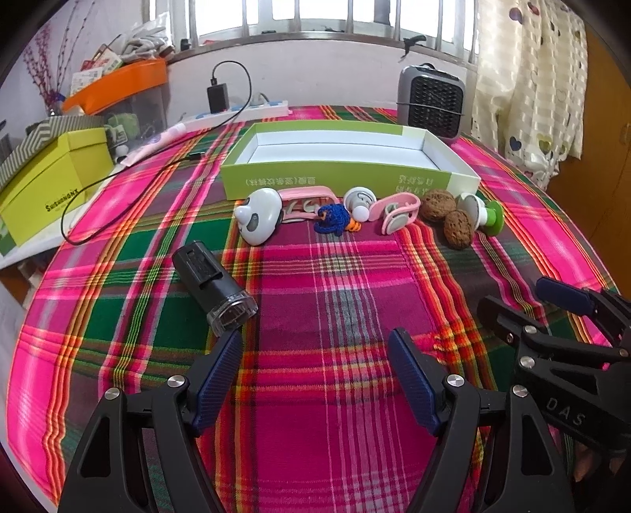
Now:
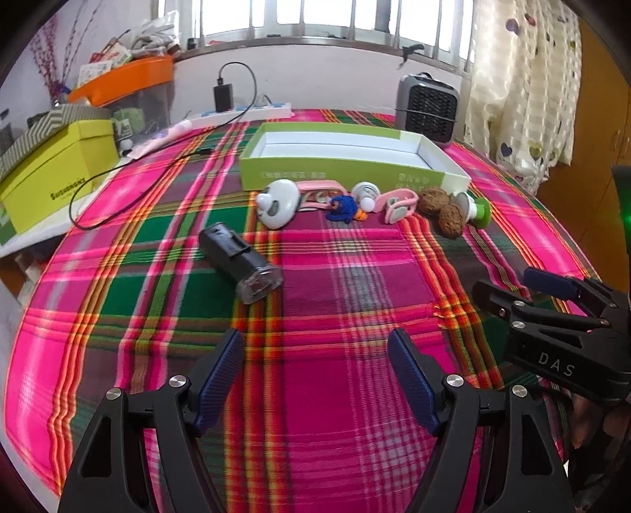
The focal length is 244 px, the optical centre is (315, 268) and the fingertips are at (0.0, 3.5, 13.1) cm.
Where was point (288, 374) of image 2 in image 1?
[260, 418]
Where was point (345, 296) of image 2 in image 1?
[329, 327]
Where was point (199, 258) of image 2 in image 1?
[175, 280]
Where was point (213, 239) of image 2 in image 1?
[186, 262]
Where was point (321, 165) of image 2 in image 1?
[312, 169]
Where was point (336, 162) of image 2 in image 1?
[330, 164]
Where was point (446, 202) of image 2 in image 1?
[452, 208]
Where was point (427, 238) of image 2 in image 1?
[430, 251]
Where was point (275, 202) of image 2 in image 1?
[255, 215]
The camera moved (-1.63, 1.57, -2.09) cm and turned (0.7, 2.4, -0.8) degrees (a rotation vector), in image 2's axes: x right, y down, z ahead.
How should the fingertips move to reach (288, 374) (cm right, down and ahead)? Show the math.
Match in image 1: (260, 418)
Lens distortion: too large to triangulate
Depth by eye ≈ 11.2 cm
Right of the camera ≈ -1.3 cm
Down from the camera ≈ 5.2 cm
Offset = (right, down, depth) − fingertips = (-1.3, 5.2, 11.2) − (0.0, 3.5, 13.1) = (-1.3, 1.7, -1.9) cm
Between the fingers? maybe
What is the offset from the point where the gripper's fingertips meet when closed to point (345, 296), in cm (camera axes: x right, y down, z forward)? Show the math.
Match in image 1: (329, 327)
Lens distortion: small
Corrected for the turn = (329, 327) rotated by (-0.7, -2.4, 0.8) degrees = (318, 330)
Parallax in y = 330 − 296 = 34 px
Pixels from centre = 330 − 268 = 62 px
Depth = (focal length × move down − pixels from centre × move ahead) ÷ parallax = (244 × 1.57 − 62 × (-2.09)) ÷ 34 = (383.08 − (-129.58)) ÷ 34 = 512.66 ÷ 34 = 15.1 cm
Right of the camera = (x − centre x) × depth ÷ focal length = (345 − 315) × 15.1 ÷ 244 = 1.9 cm
Down from the camera = (y − centre y) × depth ÷ focal length = (296 − 268) × 15.1 ÷ 244 = 1.7 cm
Offset = (right, down, depth) − fingertips = (1.9, 1.7, 15.1) − (0.0, 3.5, 13.1) = (1.9, -1.8, 2.0) cm
Between the fingers? no
